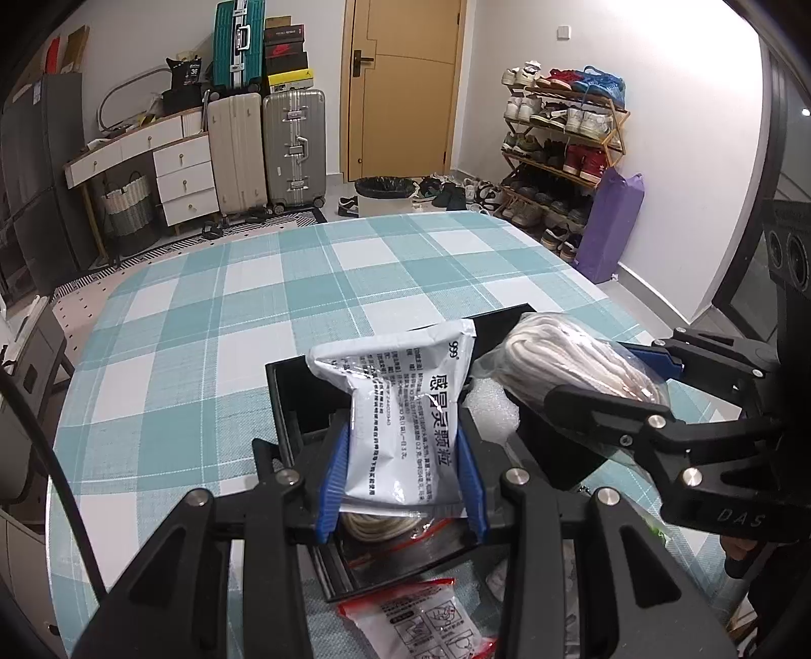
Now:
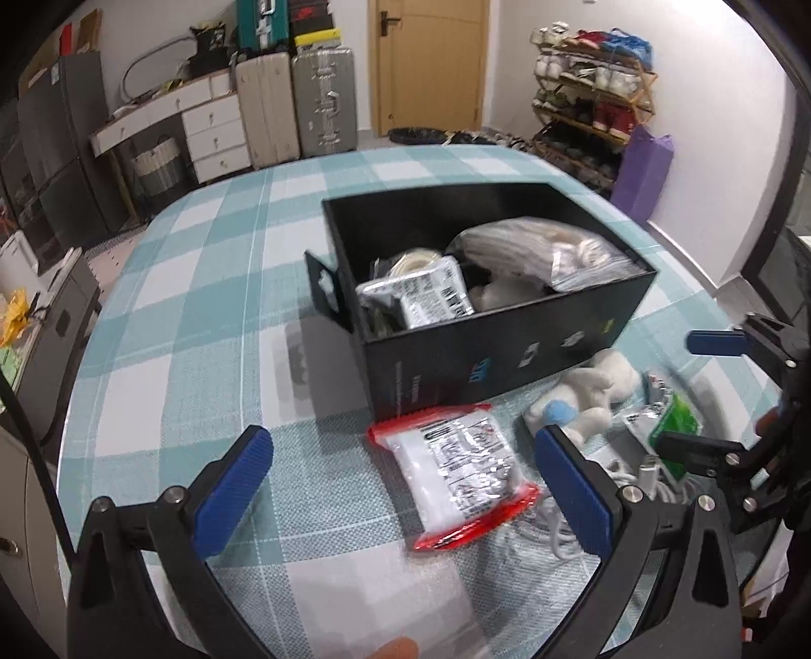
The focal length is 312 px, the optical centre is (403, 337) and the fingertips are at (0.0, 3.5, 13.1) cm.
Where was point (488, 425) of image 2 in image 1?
[451, 606]
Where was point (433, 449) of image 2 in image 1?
[398, 630]
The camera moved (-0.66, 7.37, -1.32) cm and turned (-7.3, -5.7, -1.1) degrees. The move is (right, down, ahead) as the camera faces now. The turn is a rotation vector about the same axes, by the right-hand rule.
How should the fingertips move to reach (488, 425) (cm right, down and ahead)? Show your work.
Same point in image 1: (451, 606)
Lens distortion: too large to triangulate
Depth ~ 13.2 cm
Right of the camera ~ 3.8 cm
Down from the camera ~ 3.9 cm
Offset = (right, down, depth) - fingertips = (3.8, 3.9, 13.2) - (0.0, 3.5, 13.1) = (3.8, 0.4, 0.1) cm
If I closed now, would that point be between the fingertips? maybe
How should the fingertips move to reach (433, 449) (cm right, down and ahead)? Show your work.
Same point in image 1: (398, 630)
Lens distortion: too large to triangulate
Depth ~ 12.5 cm
Right of the camera ~ 1.2 cm
Down from the camera ~ 4.7 cm
Offset = (right, down, depth) - fingertips = (1.2, 4.7, 12.5) - (0.0, 3.5, 13.1) = (1.2, 1.2, -0.6) cm
If I closed now, would that point be between the fingertips? maybe
